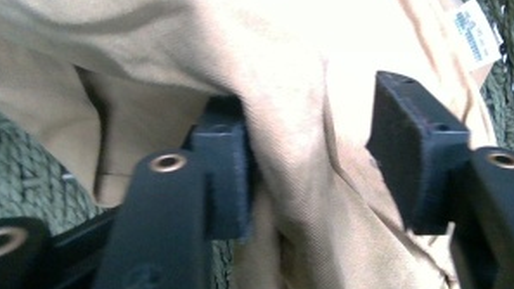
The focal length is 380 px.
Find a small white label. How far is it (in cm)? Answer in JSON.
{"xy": [473, 30], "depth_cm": 17.9}
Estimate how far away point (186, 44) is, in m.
0.09
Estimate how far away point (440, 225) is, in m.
0.09
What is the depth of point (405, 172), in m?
0.09
